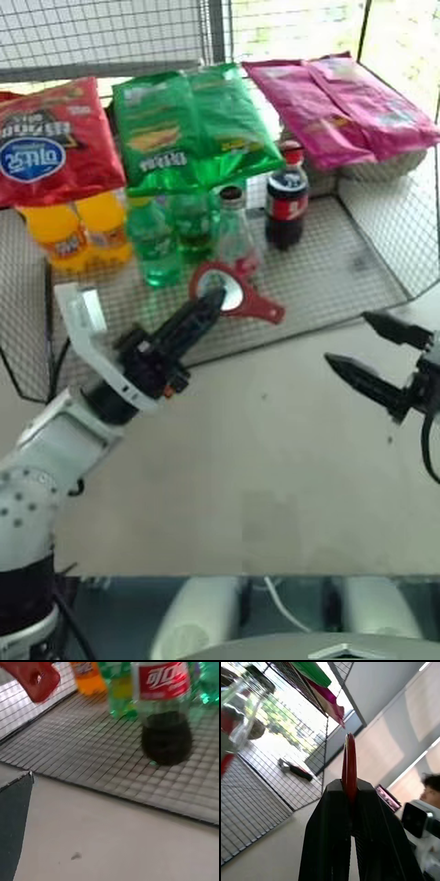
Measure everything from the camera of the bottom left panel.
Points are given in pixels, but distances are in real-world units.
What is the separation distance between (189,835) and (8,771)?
24.2 cm

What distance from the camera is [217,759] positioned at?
27.3cm

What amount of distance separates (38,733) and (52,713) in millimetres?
65

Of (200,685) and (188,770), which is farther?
(200,685)

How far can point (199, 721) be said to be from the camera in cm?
32.8

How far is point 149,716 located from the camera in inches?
10.17

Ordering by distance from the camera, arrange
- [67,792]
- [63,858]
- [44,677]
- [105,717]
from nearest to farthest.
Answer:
[44,677] → [63,858] → [67,792] → [105,717]

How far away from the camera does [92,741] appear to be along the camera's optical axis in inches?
13.95

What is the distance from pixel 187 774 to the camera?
266 mm

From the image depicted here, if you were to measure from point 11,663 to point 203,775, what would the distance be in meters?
0.196

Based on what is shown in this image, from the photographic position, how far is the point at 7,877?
2.99 inches

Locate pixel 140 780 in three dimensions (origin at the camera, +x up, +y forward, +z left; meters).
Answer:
(-0.008, 0.277, -0.031)

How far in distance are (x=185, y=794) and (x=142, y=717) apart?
86 millimetres

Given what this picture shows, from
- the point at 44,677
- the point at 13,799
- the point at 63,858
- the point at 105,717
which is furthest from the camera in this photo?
the point at 105,717

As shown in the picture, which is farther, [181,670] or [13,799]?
[181,670]

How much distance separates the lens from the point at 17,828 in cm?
8.5

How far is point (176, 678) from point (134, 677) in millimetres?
39

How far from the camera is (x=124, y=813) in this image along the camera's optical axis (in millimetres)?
247

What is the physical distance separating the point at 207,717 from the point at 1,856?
12.36 inches

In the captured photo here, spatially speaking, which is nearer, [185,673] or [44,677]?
[44,677]

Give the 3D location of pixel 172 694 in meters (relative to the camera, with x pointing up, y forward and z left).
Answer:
(0.071, 0.238, -0.057)

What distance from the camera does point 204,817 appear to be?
222 mm

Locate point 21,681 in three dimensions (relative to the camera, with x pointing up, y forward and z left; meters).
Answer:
(0.054, 0.152, 0.053)
